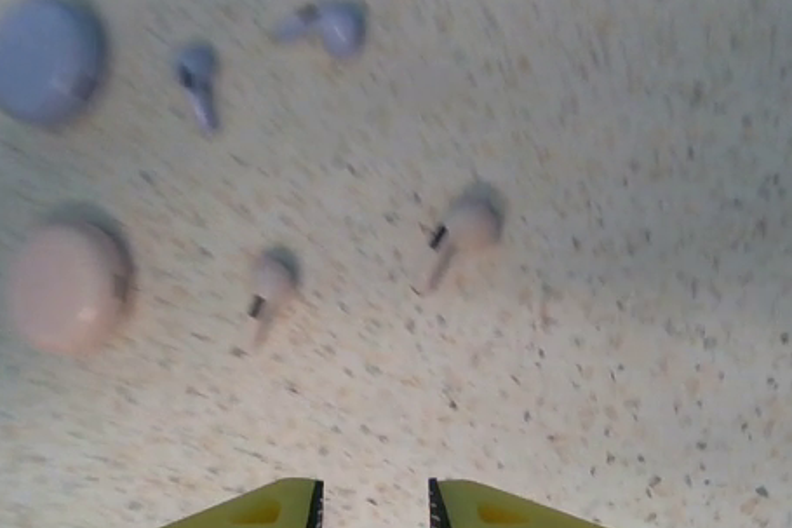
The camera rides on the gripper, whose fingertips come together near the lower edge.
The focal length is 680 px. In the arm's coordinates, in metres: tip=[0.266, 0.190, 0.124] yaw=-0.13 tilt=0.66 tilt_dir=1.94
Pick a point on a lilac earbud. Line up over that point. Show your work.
Lilac earbud: at (197, 61)
Spot straight below the gripper: (513, 417)
Error right in the picture ≈ -0.106 m
Error up in the picture ≈ 0.122 m
Picture right, in the arm's axes = (cos(yaw), sin(yaw)) = (cos(-0.13), sin(-0.13)) = (0.992, -0.130)
Picture up, in the arm's axes = (-sin(yaw), cos(yaw)) = (0.130, 0.992)
Move = error right × picture right + error up × picture up = -0.106 × (0.992, -0.130) + 0.122 × (0.130, 0.992) = (-0.089, 0.135) m
New position = tip + move = (0.266, 0.190) + (-0.089, 0.135) = (0.177, 0.325) m
Distance to move = √((-0.089)² + 0.135²) = 0.162 m
Lined up before the move (within 0.02 m)? 0.162 ≥ 0.02, so no
